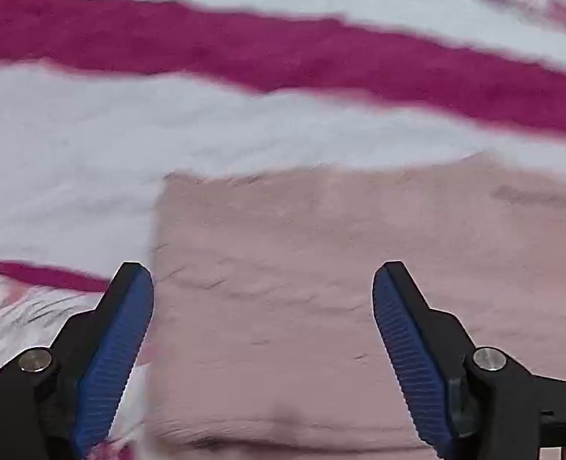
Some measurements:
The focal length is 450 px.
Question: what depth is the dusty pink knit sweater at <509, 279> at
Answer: I'd estimate 25.3 cm.

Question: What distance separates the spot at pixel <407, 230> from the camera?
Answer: Looks like 26.4 cm.

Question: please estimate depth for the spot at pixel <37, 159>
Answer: 27.9 cm.

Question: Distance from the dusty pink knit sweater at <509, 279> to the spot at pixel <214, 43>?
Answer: I get 32.5 cm.

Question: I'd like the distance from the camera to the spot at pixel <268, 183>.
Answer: Maybe 27.2 cm.

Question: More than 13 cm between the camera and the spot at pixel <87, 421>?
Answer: no

